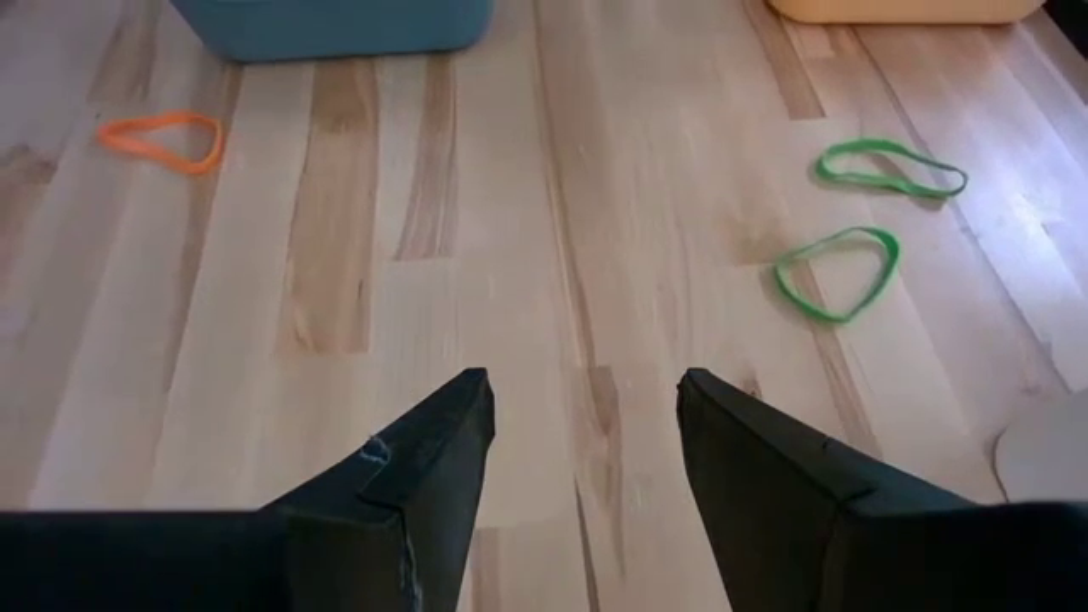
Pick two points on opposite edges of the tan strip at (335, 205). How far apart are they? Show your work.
Actual size: about 4.2 cm
Edge pixels: (296, 203), (374, 208)
Apparent size = sqrt((374 - 296)^2 + (208 - 203)^2) = 78 px
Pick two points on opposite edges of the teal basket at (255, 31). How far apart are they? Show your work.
Actual size: about 16.6 cm
Edge pixels: (196, 30), (483, 30)
Apparent size = 483 - 196 = 287 px
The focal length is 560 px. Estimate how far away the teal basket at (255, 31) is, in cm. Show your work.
Distance from the camera = focal length * actual size / apparent size = 560 * 16.6 / 287 = 32.4 cm
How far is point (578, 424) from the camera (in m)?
0.238
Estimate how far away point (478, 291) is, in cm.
26.9
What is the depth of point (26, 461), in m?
0.228
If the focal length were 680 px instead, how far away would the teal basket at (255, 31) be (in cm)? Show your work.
Distance from the camera = focal length * actual size / apparent size = 680 * 16.6 / 287 = 39.3 cm
